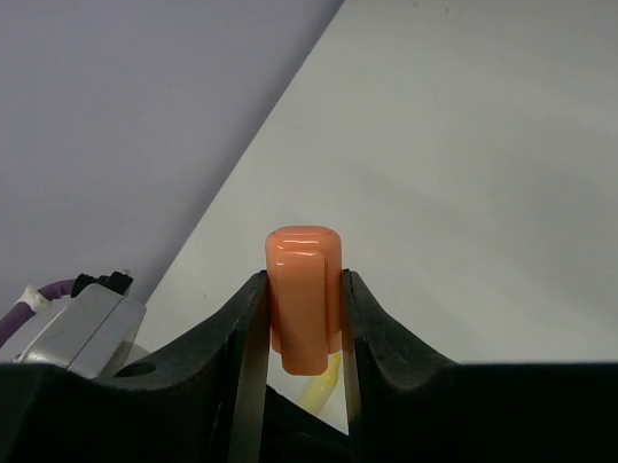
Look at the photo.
the spot at pixel x=521, y=351 range from camera - 12 inches
lens-to-spot at pixel x=347, y=128 distance - 20 inches
the spot at pixel x=119, y=209 or the spot at pixel x=96, y=42 farther away - the spot at pixel x=119, y=209
front-most of the spot at pixel x=221, y=2, the spot at pixel x=155, y=300 - the spot at pixel x=221, y=2
